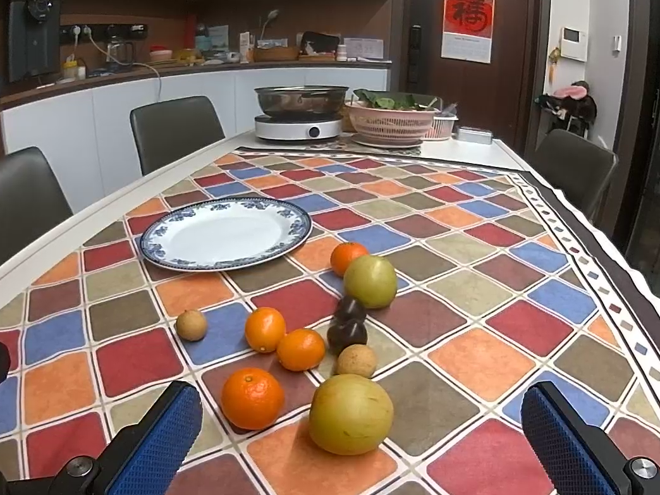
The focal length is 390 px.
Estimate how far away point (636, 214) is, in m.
1.685
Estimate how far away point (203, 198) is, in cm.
59.8
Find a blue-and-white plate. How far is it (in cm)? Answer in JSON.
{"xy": [238, 231], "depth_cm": 47.9}
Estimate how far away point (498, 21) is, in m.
2.061
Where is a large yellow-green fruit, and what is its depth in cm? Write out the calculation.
Location: (350, 408)
Opposite edges: (311, 406), (391, 426)
Size in pixels = √((391 - 311)² + (426 - 406)²) = 82 px
True size ≈ 4.5 cm
Distance from the camera = focal length · true size / size in pixels = 390 · 4.5 / 82 = 21.4 cm
